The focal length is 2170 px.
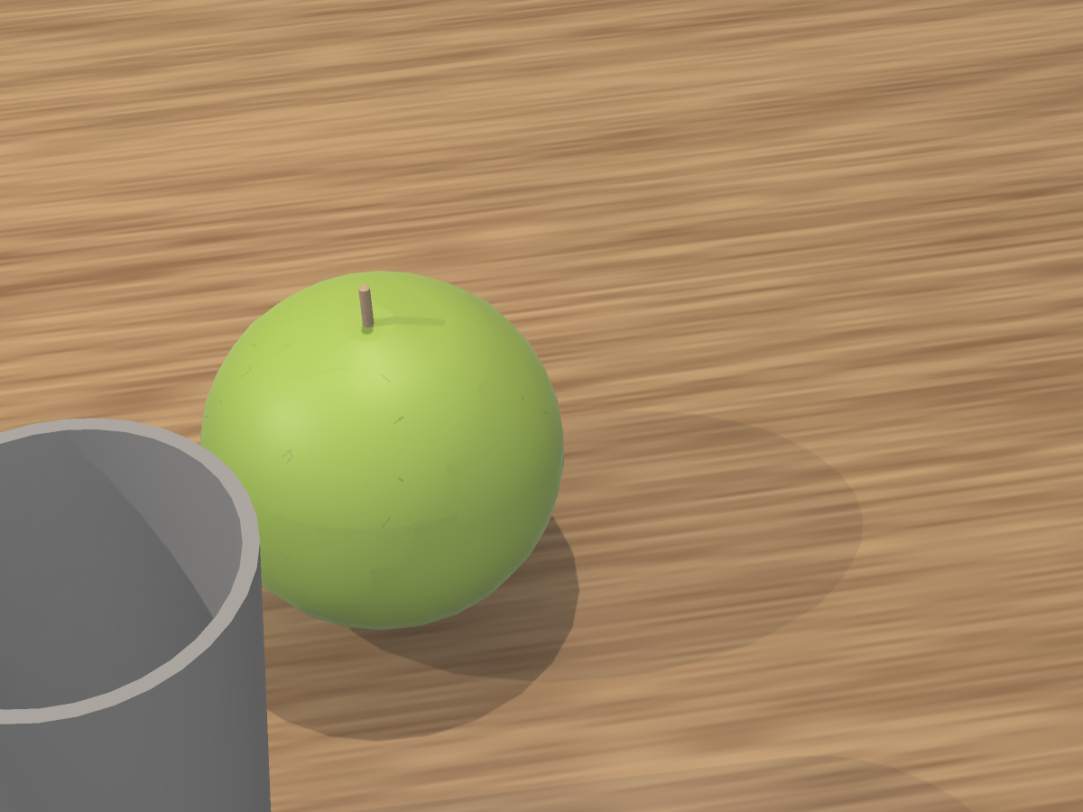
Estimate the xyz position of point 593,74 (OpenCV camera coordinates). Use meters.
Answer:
(0.016, -0.103, 0.676)

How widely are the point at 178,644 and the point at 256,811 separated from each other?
0.039m

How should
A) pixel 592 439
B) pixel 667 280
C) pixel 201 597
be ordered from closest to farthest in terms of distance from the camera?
pixel 201 597 → pixel 592 439 → pixel 667 280

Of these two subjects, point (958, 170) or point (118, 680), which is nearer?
point (118, 680)

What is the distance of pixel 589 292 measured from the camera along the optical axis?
0.599 metres

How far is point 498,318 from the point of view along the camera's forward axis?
0.492 meters

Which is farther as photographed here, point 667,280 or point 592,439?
point 667,280

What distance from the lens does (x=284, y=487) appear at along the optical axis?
0.465 meters

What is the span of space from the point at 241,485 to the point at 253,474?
3.28 inches

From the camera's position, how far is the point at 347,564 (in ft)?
1.535

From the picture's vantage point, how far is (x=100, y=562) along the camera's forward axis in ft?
1.373

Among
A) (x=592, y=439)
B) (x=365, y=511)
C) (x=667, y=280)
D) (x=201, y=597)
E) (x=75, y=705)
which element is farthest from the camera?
(x=667, y=280)

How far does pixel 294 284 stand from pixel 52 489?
207 mm

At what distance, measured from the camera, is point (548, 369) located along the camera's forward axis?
1.893ft

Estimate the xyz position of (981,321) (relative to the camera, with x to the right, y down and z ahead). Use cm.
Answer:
(11.9, -2.3, 58.5)

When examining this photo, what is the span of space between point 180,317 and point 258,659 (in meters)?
0.228

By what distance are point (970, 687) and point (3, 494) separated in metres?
0.222

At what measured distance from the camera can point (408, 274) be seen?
19.56 inches

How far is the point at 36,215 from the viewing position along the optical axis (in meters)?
0.633

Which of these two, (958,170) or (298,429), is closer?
(298,429)

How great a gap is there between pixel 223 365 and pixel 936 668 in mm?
177

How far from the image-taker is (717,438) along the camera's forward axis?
55.6 cm

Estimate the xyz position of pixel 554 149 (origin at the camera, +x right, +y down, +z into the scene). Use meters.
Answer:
(0.004, -0.077, 0.648)
